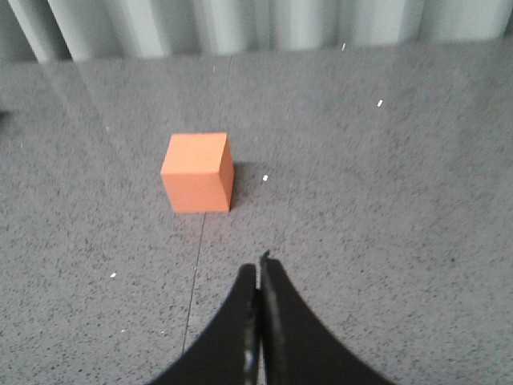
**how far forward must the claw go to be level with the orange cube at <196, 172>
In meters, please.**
0.262 meters

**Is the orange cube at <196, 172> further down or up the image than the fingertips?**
Up

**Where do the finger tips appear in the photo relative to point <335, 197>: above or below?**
Below

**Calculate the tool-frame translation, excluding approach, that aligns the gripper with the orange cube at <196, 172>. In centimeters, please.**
Left 6.0 centimeters; down 5.4 centimeters

